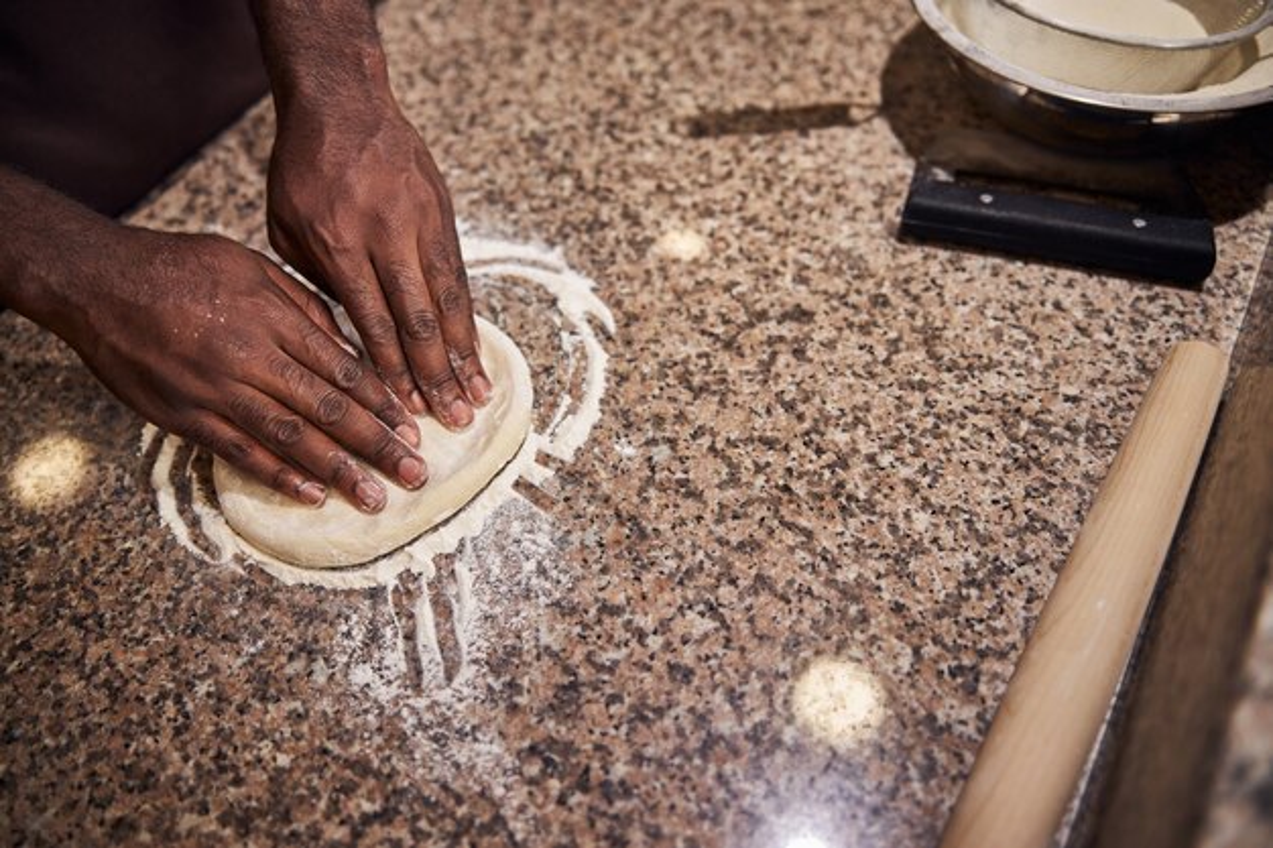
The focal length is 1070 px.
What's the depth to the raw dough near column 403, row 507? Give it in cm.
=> 54.7 cm, roughly.
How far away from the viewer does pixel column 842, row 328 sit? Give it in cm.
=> 62.0 cm from the camera.
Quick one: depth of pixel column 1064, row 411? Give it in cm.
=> Estimated at 57.7 cm.
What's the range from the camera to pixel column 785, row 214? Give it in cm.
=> Approximately 68.1 cm.
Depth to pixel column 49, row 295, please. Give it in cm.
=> The camera is 54.9 cm from pixel column 49, row 295.
